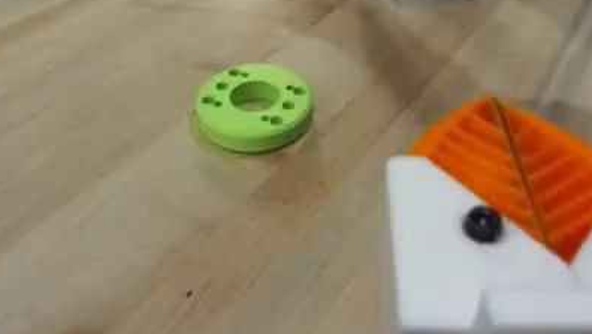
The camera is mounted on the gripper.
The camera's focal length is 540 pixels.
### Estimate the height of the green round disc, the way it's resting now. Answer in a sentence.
It's 22 mm tall.

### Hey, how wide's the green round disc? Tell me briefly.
Around 86 mm, I'd say.

